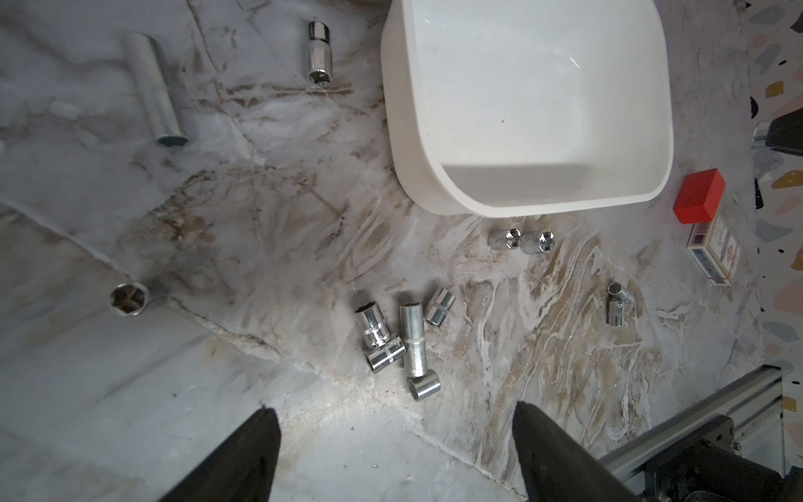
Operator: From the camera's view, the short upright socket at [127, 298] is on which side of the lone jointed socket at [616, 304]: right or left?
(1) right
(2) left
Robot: 2
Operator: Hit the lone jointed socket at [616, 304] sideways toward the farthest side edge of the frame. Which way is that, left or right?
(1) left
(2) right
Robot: 1
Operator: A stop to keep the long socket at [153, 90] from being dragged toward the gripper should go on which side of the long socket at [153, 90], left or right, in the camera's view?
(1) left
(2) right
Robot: 2
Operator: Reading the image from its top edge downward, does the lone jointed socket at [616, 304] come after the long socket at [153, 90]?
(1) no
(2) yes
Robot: 2
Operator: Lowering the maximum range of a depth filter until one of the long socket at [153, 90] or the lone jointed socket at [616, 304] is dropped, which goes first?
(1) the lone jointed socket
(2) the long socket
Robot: 1
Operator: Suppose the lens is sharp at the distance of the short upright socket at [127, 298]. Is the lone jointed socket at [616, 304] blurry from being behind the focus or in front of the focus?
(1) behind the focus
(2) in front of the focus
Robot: 1
